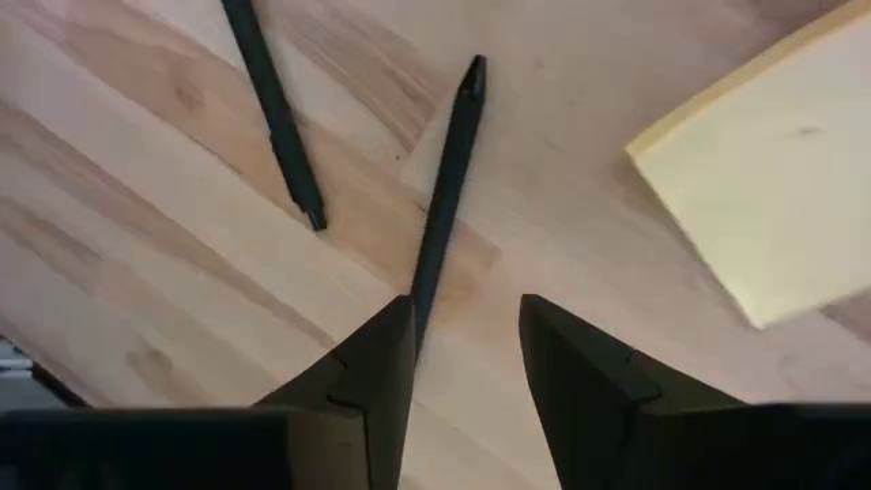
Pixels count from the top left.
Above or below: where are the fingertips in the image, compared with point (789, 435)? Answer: above
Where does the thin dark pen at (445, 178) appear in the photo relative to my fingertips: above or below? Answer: above
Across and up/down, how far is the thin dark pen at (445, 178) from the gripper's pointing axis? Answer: 0.7 centimeters to the left, then 2.1 centimeters up
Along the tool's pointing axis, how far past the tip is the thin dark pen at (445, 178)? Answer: about 6.1 centimeters
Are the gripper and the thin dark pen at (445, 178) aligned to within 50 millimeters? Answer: yes
